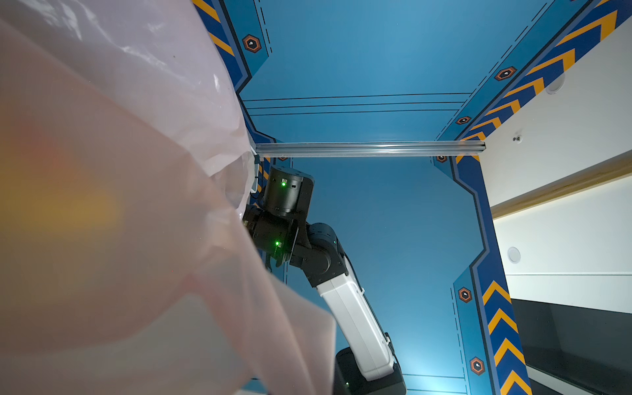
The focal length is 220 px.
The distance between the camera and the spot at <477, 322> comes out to 741 mm.
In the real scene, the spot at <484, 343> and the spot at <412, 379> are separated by 260 mm, point to point.
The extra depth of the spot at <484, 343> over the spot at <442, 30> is 215 mm.
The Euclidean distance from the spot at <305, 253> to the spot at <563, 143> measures 2291 mm.
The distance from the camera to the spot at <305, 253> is 306 mm.
